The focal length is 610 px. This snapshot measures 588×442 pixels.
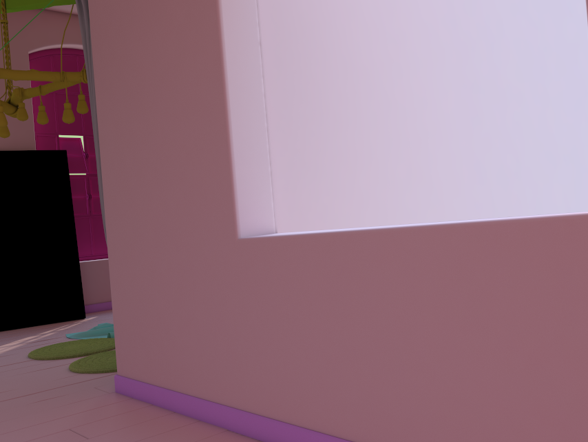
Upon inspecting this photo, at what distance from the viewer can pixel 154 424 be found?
10.4 ft

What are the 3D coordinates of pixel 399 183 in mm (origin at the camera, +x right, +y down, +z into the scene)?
(661, -237, 3801)

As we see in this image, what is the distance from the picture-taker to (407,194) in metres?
3.84

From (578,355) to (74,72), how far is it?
4821 millimetres

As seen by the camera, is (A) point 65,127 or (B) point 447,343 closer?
(B) point 447,343

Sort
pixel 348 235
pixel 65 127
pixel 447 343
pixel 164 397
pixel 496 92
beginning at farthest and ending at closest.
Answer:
pixel 65 127
pixel 496 92
pixel 164 397
pixel 348 235
pixel 447 343

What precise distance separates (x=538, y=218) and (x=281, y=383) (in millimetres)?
1396

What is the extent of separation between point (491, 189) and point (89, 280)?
5.91 m

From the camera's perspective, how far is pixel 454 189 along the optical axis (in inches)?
165

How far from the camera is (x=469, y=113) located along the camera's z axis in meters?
4.37

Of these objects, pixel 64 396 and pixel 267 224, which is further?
pixel 64 396

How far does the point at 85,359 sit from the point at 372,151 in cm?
292

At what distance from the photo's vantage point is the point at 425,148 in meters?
4.00

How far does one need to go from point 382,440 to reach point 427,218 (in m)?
1.97

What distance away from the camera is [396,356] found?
7.16ft

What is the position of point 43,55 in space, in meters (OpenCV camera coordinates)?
(-3.42, -2.26, 8.42)

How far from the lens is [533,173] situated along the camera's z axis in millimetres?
4951

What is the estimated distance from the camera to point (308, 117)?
10.9 feet

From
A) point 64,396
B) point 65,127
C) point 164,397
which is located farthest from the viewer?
point 65,127

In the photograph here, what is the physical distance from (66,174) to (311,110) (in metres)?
5.64

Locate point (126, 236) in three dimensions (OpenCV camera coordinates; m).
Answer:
(-1.01, 0.10, 3.72)

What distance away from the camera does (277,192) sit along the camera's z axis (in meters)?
3.14

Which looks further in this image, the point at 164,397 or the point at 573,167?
the point at 573,167
